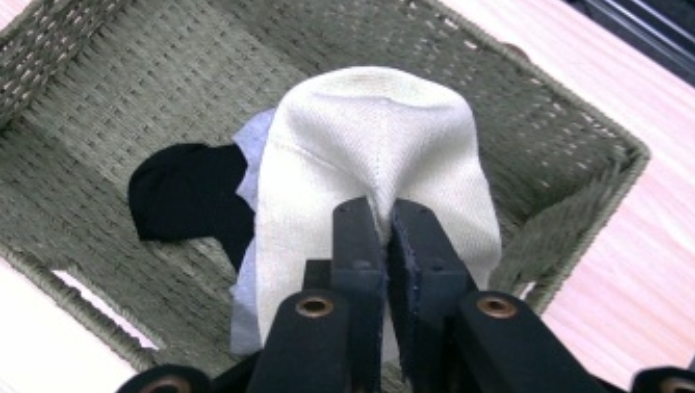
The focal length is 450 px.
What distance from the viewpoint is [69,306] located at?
8.98 inches

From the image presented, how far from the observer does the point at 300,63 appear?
1.234 ft

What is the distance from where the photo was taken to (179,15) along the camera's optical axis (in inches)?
14.93

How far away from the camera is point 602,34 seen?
1.294 feet

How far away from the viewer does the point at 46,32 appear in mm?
330

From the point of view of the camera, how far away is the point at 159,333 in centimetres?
27.6

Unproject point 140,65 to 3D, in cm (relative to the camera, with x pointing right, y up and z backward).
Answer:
(-17.1, 10.8, -37.1)

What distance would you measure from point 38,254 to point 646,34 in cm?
130.2

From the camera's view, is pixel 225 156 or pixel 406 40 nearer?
pixel 406 40

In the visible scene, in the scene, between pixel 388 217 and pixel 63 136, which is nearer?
pixel 388 217

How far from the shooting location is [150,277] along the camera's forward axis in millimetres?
343

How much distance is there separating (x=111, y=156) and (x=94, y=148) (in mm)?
15

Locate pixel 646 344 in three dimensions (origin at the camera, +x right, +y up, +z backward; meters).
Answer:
(0.232, -0.115, -0.351)

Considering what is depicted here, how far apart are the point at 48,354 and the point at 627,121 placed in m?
0.502

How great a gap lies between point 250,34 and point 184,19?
0.189ft

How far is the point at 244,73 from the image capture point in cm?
37.3

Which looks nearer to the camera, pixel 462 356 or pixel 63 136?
pixel 462 356
